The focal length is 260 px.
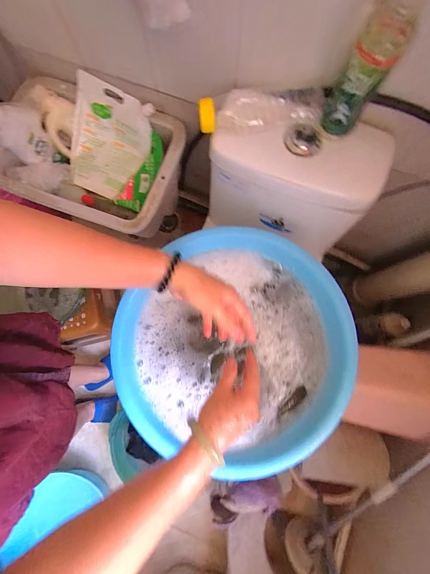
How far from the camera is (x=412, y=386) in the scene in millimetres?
577

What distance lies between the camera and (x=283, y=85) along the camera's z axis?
67.3cm

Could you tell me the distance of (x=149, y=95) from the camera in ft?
2.239

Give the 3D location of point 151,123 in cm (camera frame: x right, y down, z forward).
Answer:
(-17.7, -45.2, 72.5)

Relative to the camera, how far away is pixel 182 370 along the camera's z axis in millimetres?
532

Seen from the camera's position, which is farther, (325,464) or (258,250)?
(325,464)

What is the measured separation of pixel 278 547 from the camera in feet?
3.097

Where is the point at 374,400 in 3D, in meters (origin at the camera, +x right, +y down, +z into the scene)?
(0.381, 0.271, 0.631)

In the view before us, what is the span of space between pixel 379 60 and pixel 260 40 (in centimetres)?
31.2

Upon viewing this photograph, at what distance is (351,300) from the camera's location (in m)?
1.068

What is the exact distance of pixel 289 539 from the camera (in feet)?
2.980

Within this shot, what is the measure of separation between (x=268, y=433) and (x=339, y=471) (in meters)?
0.346

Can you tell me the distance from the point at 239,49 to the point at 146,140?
320 millimetres

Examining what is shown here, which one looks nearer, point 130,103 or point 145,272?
point 145,272

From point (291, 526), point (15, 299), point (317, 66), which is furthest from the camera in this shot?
point (291, 526)

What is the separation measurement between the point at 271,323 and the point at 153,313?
0.804 ft

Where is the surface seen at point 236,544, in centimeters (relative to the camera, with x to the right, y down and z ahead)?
(6.6, 78.7, 80.6)

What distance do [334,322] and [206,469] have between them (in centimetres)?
37.1

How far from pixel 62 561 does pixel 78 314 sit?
2.376 feet

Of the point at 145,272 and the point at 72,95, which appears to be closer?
the point at 145,272

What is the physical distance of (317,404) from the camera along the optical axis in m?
0.498

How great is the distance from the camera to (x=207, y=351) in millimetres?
539

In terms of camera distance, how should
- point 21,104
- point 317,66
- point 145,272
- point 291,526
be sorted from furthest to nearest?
point 291,526 > point 21,104 > point 317,66 > point 145,272
